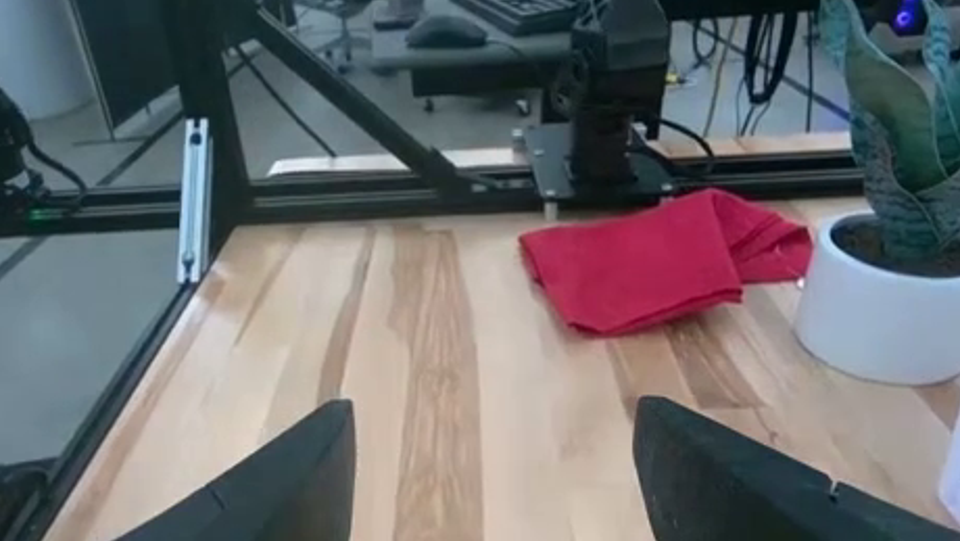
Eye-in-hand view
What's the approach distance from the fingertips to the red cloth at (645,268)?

392 mm

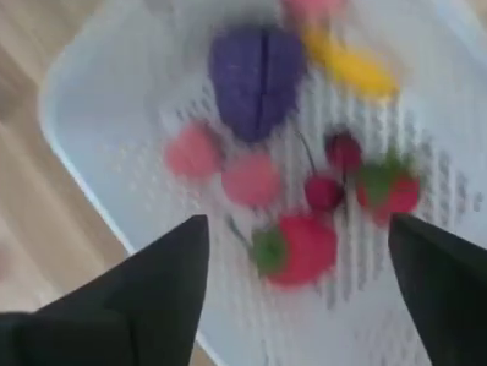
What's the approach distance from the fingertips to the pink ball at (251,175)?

104 mm

